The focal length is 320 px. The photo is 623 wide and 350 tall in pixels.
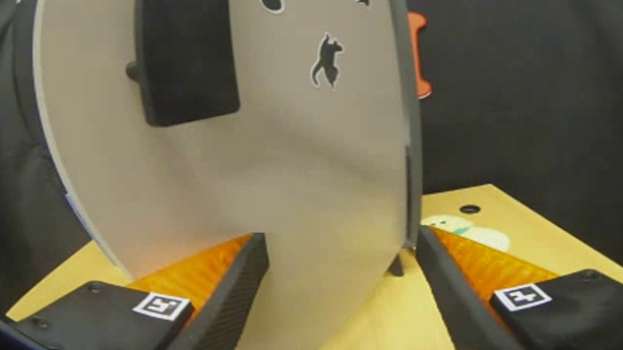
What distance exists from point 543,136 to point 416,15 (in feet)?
1.964

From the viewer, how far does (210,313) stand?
9.3cm

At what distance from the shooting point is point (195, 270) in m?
0.121

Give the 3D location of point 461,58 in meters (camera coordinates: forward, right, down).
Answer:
(0.785, 0.424, -0.369)

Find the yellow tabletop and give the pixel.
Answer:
(379, 340)

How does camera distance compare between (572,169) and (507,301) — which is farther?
(572,169)

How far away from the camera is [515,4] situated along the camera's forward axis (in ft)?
2.315

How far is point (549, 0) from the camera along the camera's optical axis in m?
0.678

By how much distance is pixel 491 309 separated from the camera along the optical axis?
0.276 ft

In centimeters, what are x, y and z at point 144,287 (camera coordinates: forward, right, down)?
(10.2, -6.2, 5.0)

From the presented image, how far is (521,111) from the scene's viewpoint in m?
0.818

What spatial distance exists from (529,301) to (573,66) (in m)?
1.105

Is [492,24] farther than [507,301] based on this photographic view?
Yes

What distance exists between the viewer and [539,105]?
803mm

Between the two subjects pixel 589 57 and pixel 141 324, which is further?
pixel 589 57

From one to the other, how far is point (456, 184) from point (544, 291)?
0.911 meters

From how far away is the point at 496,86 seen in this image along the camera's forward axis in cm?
80.1

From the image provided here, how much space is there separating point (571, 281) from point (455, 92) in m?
0.864
